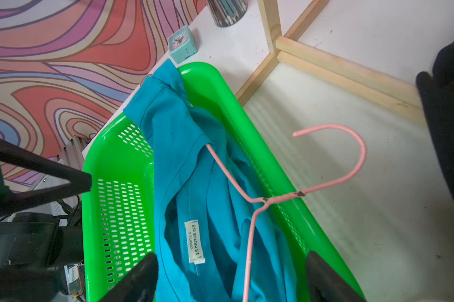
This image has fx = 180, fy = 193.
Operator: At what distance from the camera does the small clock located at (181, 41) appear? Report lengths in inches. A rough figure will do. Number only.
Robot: 17
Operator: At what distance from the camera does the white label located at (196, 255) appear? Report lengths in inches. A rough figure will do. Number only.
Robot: 7
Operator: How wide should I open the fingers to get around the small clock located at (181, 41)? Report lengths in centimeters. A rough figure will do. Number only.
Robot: 7
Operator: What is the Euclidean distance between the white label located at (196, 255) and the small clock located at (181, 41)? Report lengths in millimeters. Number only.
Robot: 431
